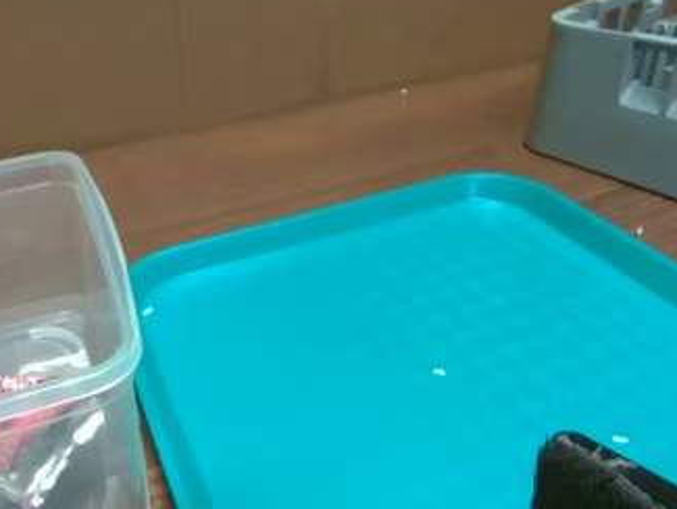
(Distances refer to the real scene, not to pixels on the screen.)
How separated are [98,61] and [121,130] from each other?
66mm

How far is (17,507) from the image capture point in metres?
0.249

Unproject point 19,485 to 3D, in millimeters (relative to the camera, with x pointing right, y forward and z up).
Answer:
(-123, 249, -90)

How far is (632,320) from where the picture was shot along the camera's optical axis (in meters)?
0.397

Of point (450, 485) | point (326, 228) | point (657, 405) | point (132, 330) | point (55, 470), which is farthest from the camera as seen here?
point (326, 228)

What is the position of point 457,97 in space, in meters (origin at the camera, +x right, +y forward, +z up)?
(0.112, 0.682, 0.154)

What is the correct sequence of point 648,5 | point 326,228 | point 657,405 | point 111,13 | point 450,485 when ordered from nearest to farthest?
point 450,485 < point 657,405 < point 326,228 < point 111,13 < point 648,5

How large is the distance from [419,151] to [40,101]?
12.73 inches

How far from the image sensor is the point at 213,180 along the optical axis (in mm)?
535

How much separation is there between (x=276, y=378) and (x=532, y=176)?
0.293 metres

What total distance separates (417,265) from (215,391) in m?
0.157

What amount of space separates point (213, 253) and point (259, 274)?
0.107 feet

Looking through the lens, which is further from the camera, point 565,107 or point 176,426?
point 565,107

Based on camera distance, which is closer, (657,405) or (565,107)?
(657,405)

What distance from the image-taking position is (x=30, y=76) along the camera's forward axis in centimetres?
52.4

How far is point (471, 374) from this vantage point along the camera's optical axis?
359 millimetres

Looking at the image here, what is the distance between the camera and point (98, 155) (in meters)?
0.572

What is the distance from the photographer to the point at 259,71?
2.036ft

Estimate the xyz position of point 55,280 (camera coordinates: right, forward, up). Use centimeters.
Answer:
(-15.9, 36.1, -1.5)

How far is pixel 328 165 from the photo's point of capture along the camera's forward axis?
55.7cm

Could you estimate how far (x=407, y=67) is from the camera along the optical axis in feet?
2.278

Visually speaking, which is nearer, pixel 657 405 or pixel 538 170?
pixel 657 405

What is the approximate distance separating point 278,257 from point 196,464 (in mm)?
165
